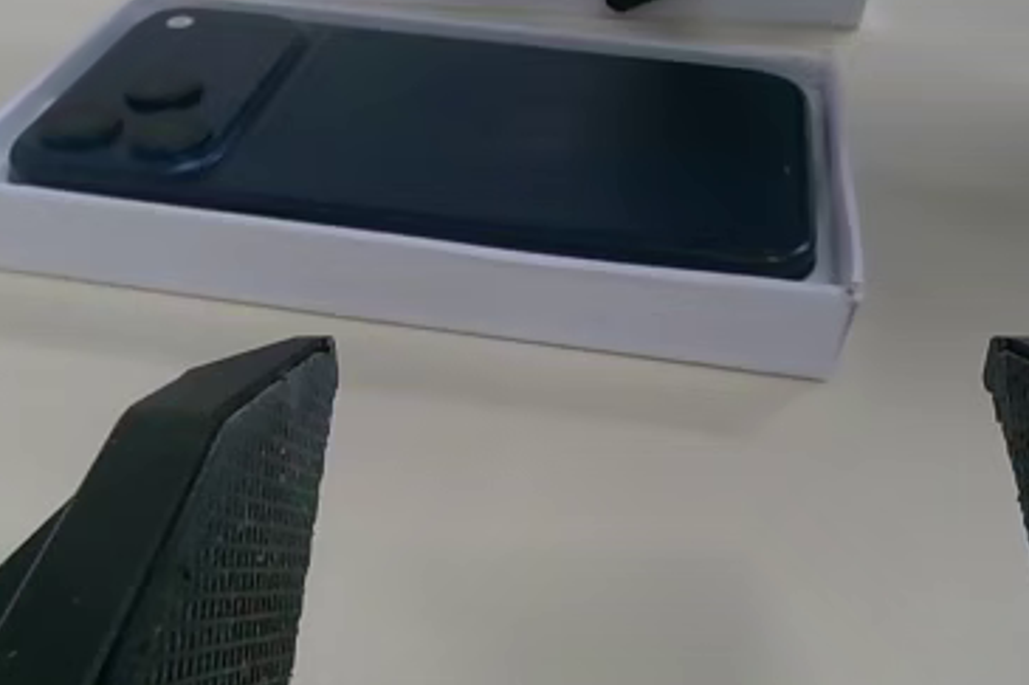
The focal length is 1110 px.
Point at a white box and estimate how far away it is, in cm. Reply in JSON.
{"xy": [632, 311], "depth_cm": 20.3}
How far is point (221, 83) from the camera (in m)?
0.233
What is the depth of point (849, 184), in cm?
22.5
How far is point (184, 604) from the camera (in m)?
0.066
